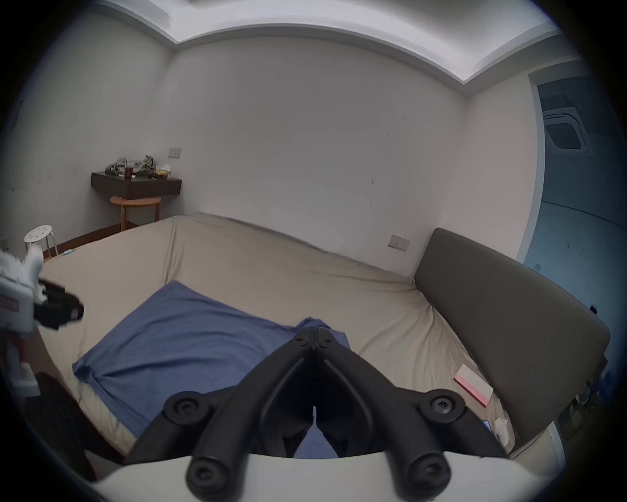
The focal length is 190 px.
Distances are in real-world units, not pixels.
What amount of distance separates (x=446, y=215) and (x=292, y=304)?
138.4 cm

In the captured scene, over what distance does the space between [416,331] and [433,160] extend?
1304 millimetres

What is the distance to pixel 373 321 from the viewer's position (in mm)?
745

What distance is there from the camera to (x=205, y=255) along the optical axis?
32.46 inches

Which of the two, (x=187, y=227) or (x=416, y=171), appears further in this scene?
(x=416, y=171)

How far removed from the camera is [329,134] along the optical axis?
1213mm

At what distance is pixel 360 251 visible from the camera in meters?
1.47

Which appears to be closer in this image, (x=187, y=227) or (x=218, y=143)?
(x=187, y=227)

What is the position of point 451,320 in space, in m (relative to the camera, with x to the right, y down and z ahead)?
(0.809, 0.402, 0.849)

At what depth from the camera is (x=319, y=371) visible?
0.08 m

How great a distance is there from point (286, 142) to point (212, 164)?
0.67 m

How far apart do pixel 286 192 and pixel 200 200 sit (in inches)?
31.51

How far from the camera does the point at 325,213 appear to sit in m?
1.40

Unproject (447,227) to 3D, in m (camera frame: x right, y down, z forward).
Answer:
(1.062, -0.187, 1.223)

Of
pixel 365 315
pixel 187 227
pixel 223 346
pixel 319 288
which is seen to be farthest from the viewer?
pixel 187 227

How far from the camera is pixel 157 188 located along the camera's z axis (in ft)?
3.65

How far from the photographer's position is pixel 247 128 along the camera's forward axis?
122.5 cm

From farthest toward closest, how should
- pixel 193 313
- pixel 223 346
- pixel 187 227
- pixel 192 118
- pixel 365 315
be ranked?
pixel 192 118 → pixel 187 227 → pixel 365 315 → pixel 193 313 → pixel 223 346

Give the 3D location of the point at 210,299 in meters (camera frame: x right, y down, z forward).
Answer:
(-0.352, 0.163, 0.563)

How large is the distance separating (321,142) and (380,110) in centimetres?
56.0

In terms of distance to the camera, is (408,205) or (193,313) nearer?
(193,313)

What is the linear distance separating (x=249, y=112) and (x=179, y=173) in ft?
2.82

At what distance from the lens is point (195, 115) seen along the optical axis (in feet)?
3.88
